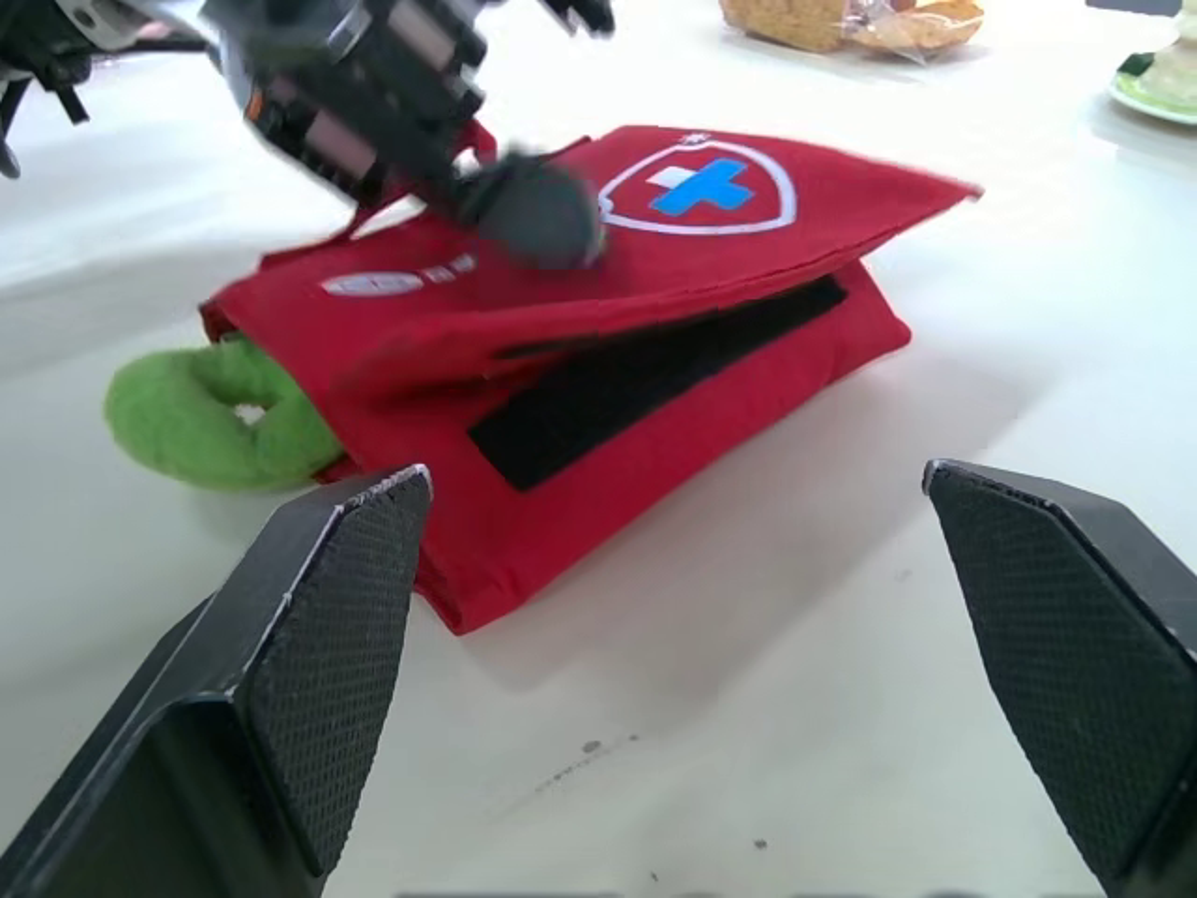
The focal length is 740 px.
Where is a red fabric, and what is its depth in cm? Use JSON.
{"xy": [421, 388], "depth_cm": 18.3}
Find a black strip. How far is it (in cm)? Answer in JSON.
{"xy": [601, 391], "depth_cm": 19.8}
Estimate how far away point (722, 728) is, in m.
0.153
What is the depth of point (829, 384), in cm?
22.6
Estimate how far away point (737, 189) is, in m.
0.226
